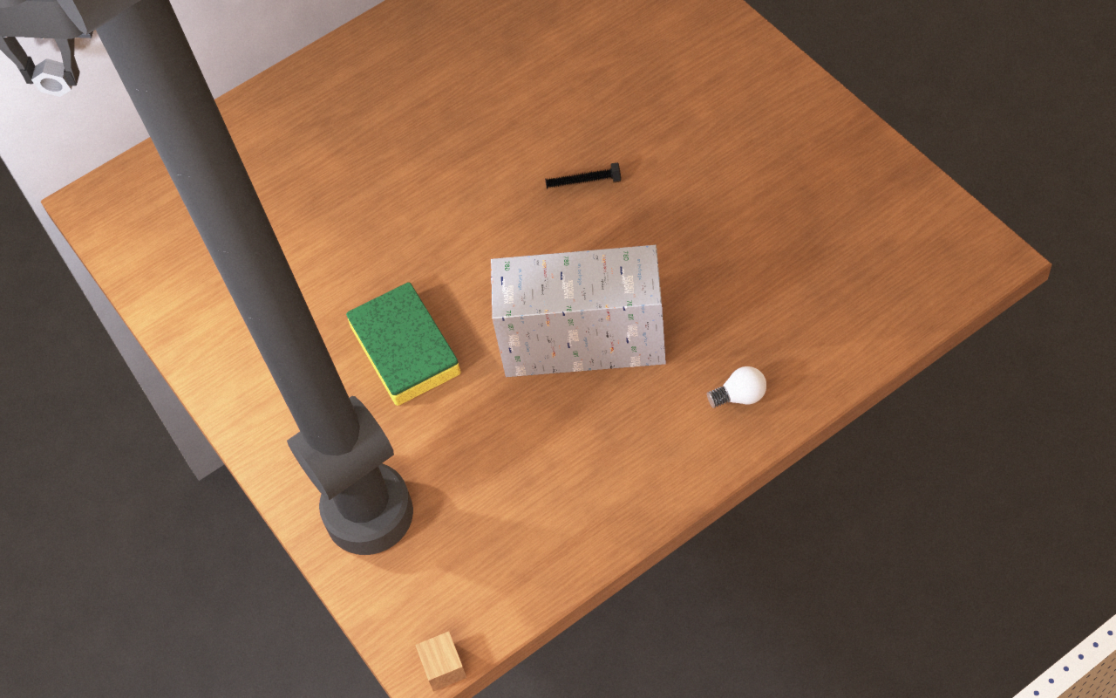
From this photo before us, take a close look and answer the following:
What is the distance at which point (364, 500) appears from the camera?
1.391m

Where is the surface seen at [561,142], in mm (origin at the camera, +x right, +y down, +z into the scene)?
(3, -217, 1679)

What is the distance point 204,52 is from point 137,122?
0.105 m

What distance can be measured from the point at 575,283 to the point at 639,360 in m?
0.111

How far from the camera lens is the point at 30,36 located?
1.433 metres

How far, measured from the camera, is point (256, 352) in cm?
157.2

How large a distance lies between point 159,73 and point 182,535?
1.307m

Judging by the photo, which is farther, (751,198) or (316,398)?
(751,198)

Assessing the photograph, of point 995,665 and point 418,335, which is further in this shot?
point 995,665

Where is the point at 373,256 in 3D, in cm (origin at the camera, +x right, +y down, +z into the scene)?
(-18.8, -9.4, 162.2)

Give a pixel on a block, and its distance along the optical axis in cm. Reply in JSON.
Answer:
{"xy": [440, 661], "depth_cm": 135.4}

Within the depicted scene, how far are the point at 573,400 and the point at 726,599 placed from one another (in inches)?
25.78

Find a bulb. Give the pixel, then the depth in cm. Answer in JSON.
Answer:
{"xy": [739, 388], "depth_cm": 146.6}

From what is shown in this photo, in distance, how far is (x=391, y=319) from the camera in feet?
5.077

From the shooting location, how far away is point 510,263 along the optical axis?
1473mm

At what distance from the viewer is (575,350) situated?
1494 mm

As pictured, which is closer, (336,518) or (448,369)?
(336,518)

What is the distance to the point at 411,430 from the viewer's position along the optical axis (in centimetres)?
150.9

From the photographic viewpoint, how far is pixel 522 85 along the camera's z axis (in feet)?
5.665
